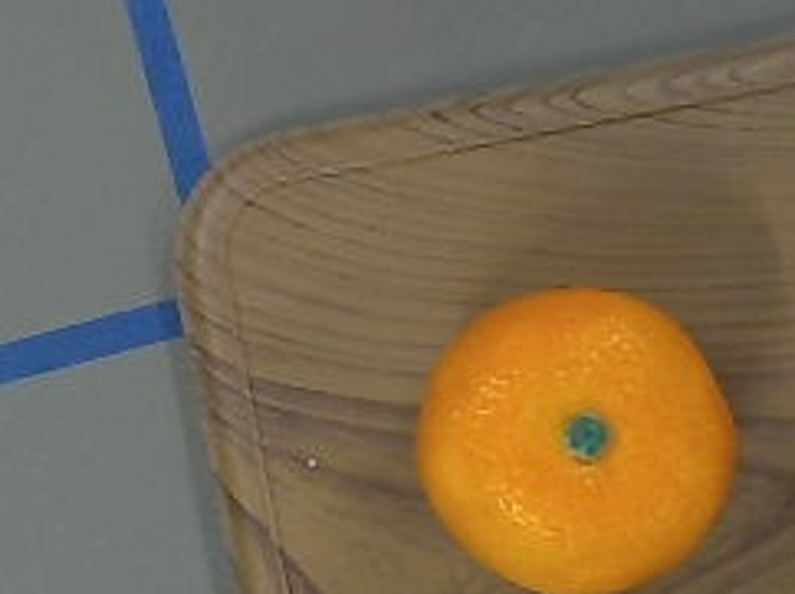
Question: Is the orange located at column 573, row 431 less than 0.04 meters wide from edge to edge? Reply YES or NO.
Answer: NO

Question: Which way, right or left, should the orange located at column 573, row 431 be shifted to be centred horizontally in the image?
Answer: left

